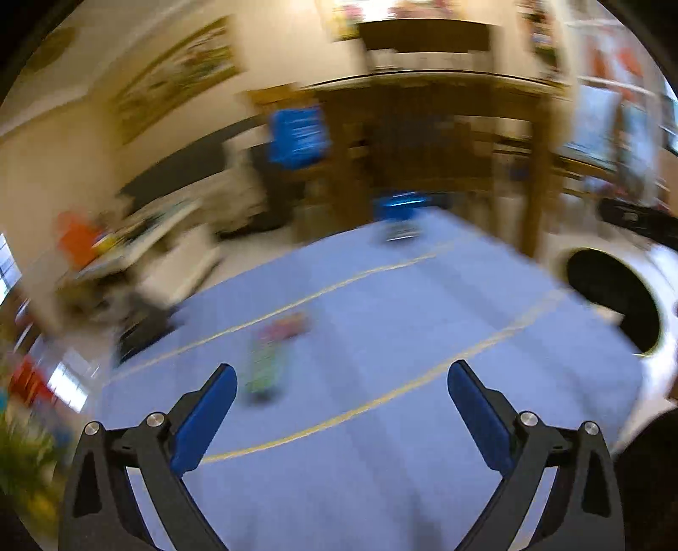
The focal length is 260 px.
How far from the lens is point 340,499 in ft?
0.439

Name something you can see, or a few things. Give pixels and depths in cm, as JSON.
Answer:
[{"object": "blue cloth", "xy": [382, 322], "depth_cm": 25.2}, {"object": "blue-capped jar", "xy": [401, 218], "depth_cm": 34.8}]

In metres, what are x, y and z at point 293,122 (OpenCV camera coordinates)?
(-0.233, -0.829, 1.057)

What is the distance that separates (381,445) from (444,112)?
2.586 ft

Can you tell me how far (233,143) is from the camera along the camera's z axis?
175.0cm

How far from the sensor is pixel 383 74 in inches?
20.85

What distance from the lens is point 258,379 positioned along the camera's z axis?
20.9cm

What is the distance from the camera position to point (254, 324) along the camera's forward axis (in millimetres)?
291

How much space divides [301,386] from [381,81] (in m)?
0.755

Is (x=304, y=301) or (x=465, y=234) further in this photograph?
(x=465, y=234)

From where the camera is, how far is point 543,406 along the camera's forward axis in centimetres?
14.0

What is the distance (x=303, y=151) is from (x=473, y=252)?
40.98 inches

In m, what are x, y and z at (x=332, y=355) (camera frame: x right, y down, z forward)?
(-0.007, 0.058, 0.233)

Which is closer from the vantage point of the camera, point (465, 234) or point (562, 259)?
point (465, 234)

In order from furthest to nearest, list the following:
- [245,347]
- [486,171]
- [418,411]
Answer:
[486,171], [245,347], [418,411]

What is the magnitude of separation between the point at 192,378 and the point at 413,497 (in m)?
0.244

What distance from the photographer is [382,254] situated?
34.5cm

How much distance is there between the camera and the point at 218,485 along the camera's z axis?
14.9 centimetres
